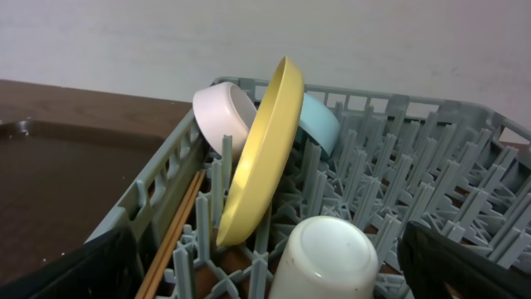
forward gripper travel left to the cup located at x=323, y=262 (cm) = 4.8
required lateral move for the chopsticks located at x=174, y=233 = left
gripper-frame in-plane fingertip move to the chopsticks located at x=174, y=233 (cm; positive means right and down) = (-9.2, 12.4)
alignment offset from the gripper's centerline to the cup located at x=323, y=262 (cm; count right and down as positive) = (3.7, 5.9)
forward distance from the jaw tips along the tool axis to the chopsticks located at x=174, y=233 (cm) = 14.3
